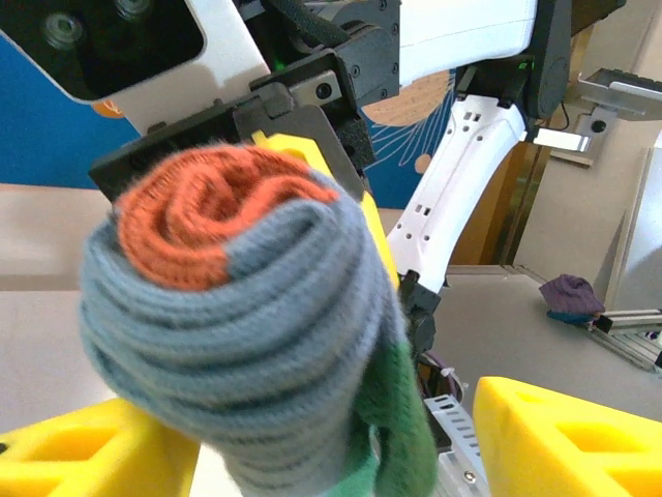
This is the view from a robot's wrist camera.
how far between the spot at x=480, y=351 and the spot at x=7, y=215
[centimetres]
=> approx. 69.2 centimetres
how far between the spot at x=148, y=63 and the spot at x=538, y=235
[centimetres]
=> approx. 254.9 centimetres
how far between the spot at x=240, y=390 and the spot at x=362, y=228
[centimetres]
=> approx. 3.0 centimetres
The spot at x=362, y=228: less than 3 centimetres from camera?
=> no
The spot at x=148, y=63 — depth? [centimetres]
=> approx. 11.5 centimetres
